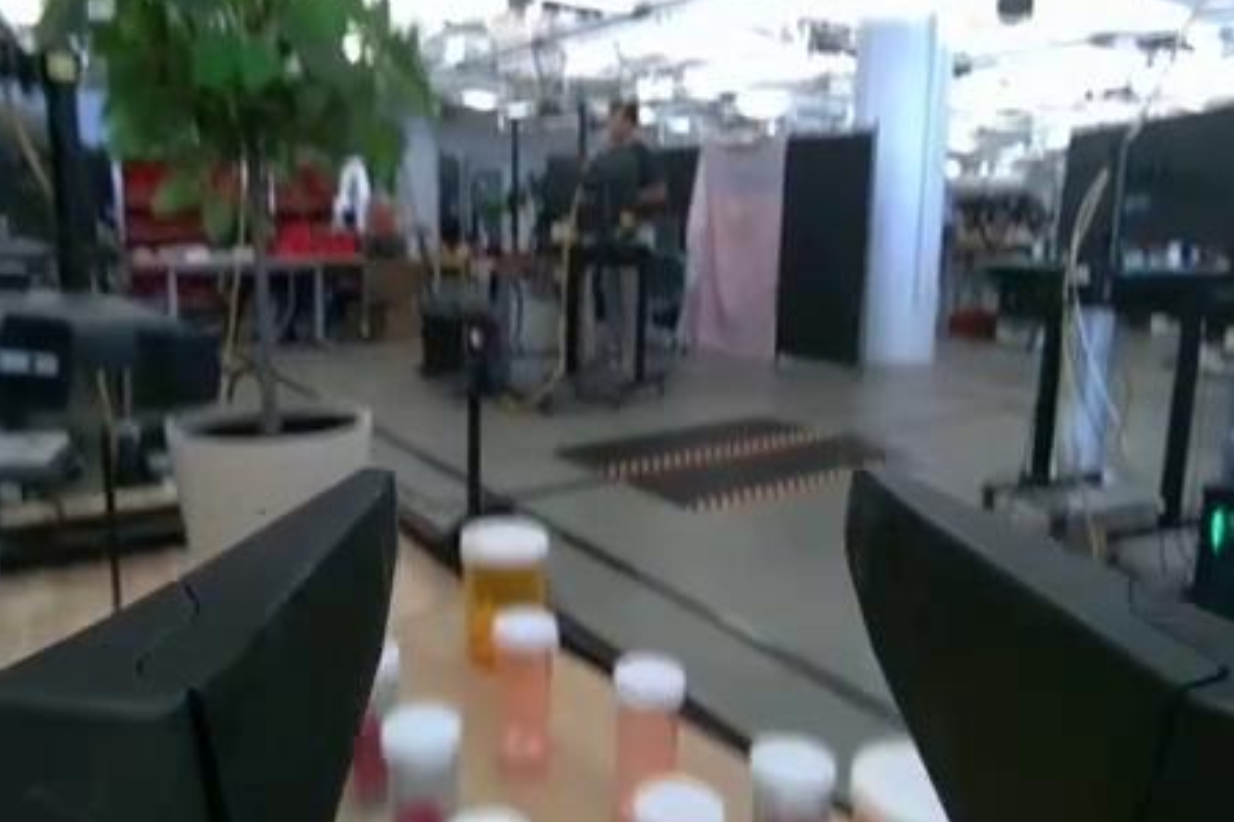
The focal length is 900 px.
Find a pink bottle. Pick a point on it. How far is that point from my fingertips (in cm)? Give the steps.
Where the fingertips would meet: pixel (626, 505), depth ≈ 10.9 cm
Pink bottle: pixel (527, 637), depth ≈ 37.5 cm
Ahead = object depth - fingertip depth = 37.5 - 10.9 = 26.6 cm
Right of the fingertips ≈ -1.6 cm
Down from the fingertips ≈ 10.1 cm
Straight-line distance = √(ahead² + right² + down²) = √(26.6² + (-1.6)² + 10.1²) = 28.5 cm
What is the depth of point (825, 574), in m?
3.171
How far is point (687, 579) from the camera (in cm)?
309.0
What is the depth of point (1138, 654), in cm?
6.2
